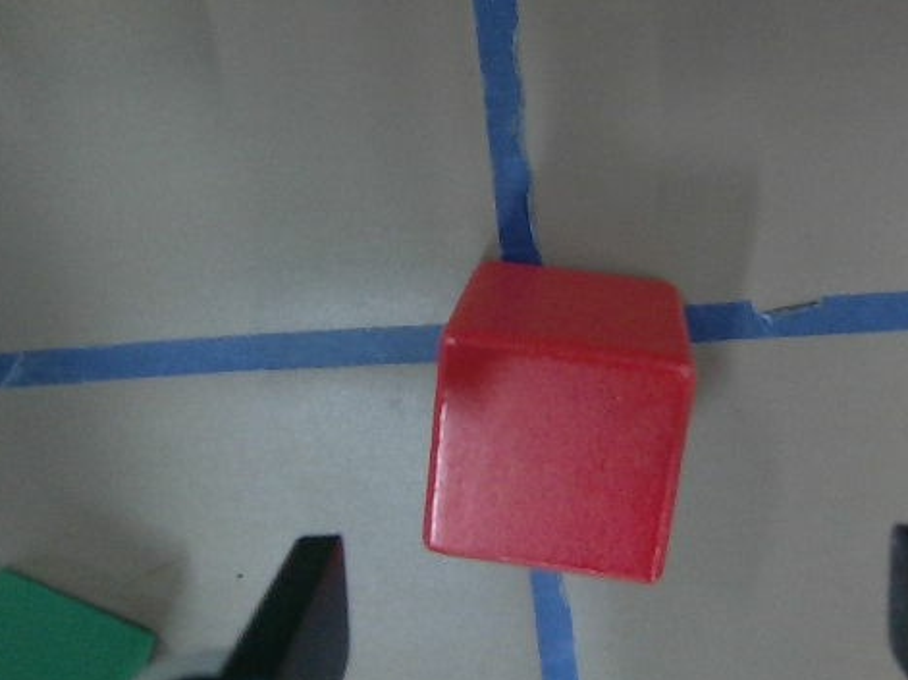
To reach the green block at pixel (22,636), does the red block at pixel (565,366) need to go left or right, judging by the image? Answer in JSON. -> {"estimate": "left"}
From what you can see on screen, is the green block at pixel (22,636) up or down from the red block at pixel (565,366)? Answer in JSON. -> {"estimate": "down"}
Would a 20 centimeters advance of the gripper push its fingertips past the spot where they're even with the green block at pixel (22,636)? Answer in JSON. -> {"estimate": true}
